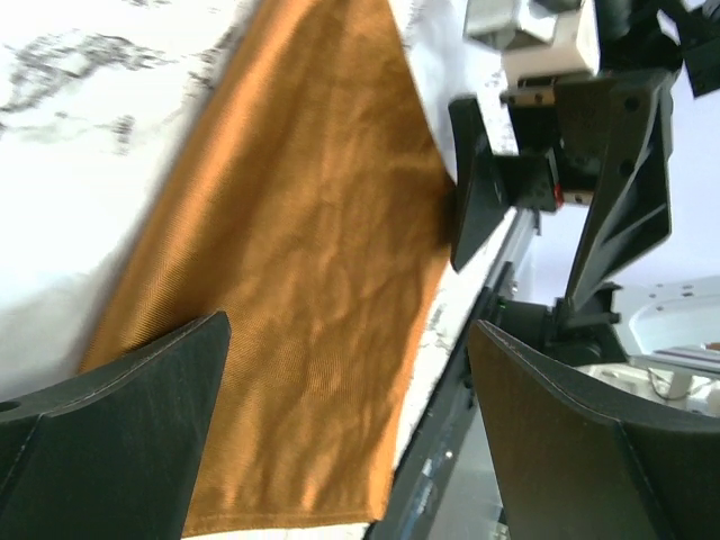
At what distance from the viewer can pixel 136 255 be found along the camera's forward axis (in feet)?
0.418

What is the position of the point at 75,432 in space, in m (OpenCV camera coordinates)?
(-0.048, 0.026, 0.072)

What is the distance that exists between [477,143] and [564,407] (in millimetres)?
260

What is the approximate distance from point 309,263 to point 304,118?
0.206 feet

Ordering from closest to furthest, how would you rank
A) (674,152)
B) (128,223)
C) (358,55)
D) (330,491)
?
(128,223), (358,55), (330,491), (674,152)

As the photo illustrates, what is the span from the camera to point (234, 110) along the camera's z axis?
5.75 inches

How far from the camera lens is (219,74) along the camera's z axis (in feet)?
0.484

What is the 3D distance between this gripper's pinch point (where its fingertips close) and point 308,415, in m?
0.084

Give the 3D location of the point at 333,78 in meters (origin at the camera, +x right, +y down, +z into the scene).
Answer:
(-0.013, -0.089, 0.199)

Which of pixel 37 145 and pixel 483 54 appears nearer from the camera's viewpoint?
pixel 37 145

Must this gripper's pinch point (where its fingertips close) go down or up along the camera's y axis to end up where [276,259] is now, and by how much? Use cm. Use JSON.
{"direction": "up", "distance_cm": 2.5}

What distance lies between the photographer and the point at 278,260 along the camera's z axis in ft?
0.593

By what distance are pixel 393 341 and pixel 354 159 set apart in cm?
12.7

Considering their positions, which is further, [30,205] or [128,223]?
[128,223]

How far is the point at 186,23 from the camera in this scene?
134 millimetres

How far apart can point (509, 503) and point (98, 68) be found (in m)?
0.151

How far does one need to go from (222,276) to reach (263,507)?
0.344 ft

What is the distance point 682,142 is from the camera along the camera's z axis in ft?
2.004

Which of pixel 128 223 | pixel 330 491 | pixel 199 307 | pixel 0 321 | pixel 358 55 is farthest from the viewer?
pixel 330 491

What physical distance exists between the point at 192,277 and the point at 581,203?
275 millimetres

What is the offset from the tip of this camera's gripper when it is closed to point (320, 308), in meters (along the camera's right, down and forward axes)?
(-0.014, -0.003, 0.064)

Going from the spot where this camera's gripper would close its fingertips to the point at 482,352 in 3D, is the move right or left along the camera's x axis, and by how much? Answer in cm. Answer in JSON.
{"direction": "right", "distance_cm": 4.1}

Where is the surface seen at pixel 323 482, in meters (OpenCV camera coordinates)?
(-0.021, 0.108, 0.229)

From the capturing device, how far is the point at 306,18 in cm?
17.5

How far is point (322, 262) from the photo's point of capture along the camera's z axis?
211 mm

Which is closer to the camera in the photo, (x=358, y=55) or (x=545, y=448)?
(x=545, y=448)

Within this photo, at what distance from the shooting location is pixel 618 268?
0.263 meters
